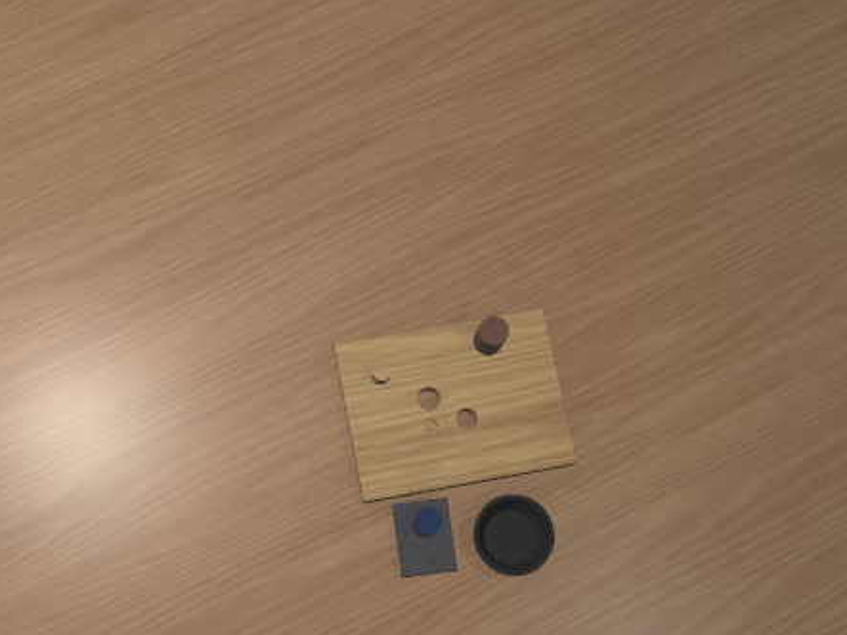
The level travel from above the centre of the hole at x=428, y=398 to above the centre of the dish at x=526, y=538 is 13.4 centimetres.
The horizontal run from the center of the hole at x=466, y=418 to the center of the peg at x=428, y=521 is 9.6 centimetres.
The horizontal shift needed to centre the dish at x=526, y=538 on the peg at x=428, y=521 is 7.2 centimetres.
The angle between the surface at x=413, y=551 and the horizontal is 0°.
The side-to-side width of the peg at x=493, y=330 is 2.5 centimetres.
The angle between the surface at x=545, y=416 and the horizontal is 0°.
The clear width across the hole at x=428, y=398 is 2.0 centimetres.
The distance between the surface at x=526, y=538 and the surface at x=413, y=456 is 11.6 centimetres.
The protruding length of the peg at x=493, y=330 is 3.8 centimetres.
